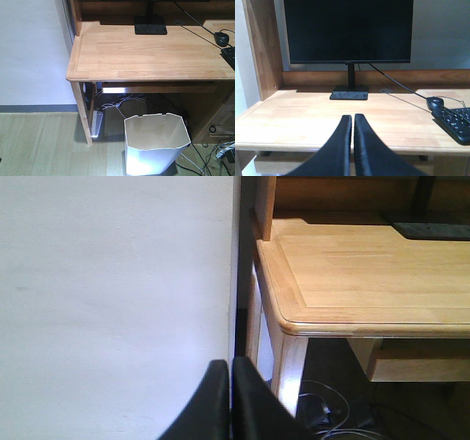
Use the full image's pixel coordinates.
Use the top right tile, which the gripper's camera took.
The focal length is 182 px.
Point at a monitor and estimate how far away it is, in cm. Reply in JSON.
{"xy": [349, 31], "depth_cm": 78.8}
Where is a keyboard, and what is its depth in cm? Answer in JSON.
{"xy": [455, 123], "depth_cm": 54.5}
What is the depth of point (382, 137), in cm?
53.9
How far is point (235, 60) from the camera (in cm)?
76.1
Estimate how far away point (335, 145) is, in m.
0.080
